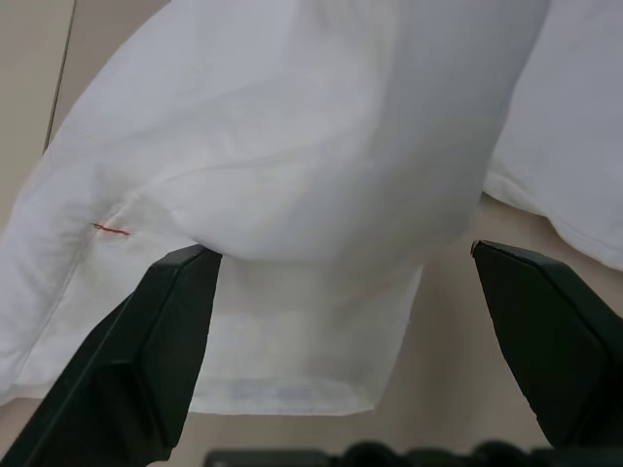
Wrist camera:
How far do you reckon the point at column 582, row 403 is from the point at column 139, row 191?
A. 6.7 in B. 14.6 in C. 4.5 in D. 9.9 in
C
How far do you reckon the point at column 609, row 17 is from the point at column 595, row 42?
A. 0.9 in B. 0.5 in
B
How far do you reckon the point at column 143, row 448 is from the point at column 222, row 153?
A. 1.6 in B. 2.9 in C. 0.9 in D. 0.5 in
B
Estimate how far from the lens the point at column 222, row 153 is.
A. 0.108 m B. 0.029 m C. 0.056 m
A
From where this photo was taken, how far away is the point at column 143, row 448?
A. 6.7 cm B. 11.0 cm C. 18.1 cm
A
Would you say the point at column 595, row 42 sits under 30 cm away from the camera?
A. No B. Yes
B
